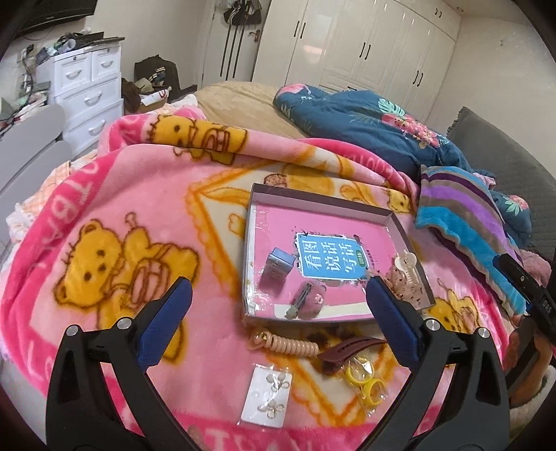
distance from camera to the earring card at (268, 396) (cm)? About 15.8 centimeters
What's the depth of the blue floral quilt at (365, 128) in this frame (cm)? About 58.3 centimeters
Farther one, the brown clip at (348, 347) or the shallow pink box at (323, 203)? The shallow pink box
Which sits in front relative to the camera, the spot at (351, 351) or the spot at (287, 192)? The spot at (351, 351)
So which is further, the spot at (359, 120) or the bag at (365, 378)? The spot at (359, 120)
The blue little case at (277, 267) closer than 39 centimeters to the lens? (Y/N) Y
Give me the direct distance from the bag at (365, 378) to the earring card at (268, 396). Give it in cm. About 11.9 centimeters
